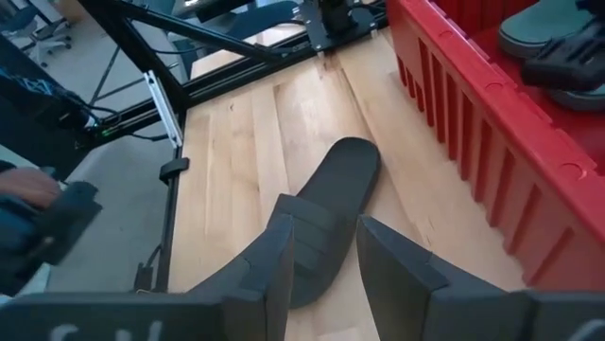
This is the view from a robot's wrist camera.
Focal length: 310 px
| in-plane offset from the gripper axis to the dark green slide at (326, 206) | 2.2cm to the right, then 12.0cm down |
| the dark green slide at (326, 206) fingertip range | 27.8cm |
